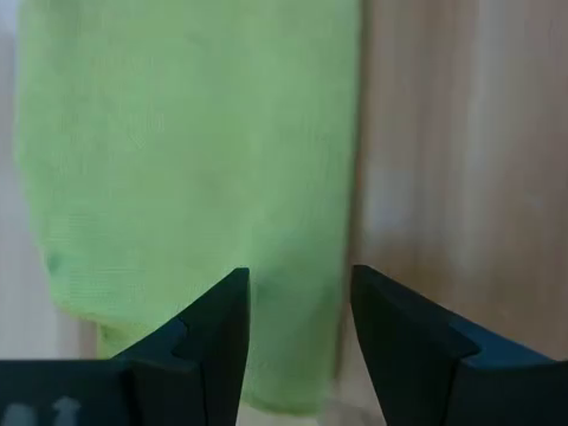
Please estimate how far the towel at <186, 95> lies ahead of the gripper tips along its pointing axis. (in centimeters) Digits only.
5.8
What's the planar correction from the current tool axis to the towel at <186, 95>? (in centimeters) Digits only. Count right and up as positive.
[-4.0, 4.9]
